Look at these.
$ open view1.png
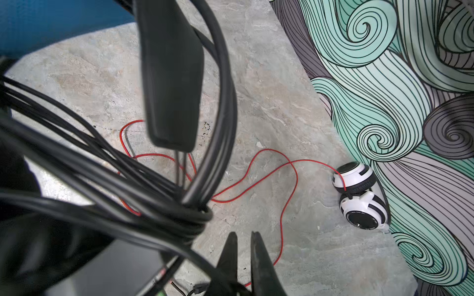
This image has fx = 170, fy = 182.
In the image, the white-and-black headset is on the right.
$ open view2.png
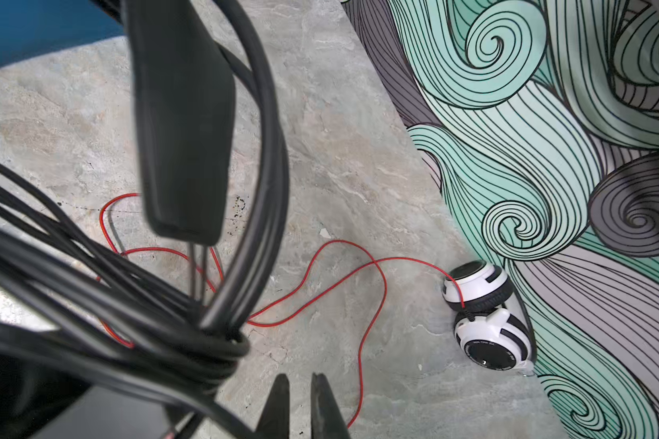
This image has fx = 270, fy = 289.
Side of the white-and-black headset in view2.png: right.
